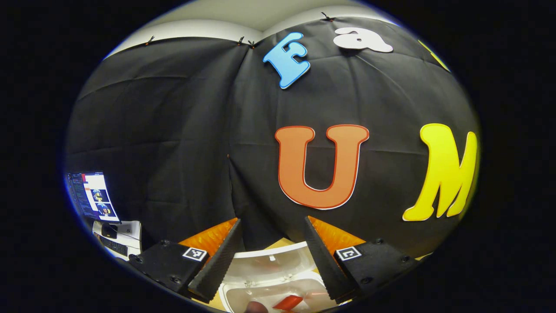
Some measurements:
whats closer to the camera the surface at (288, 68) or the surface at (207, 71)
The surface at (288, 68)
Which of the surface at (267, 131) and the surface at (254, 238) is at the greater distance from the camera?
The surface at (254, 238)
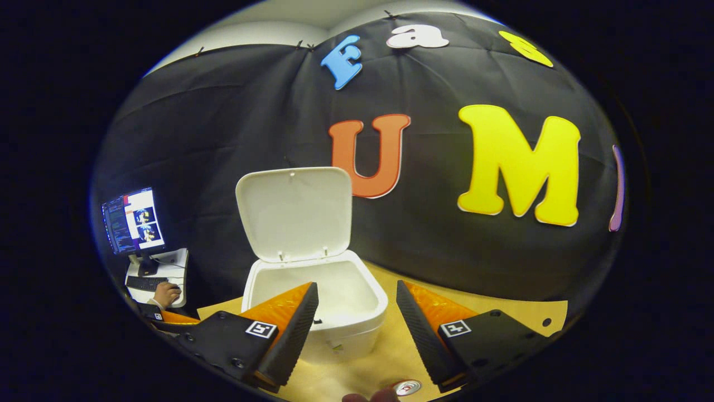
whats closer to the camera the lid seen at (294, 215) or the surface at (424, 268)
The lid seen at (294, 215)
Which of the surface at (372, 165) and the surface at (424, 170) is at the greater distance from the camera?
The surface at (372, 165)
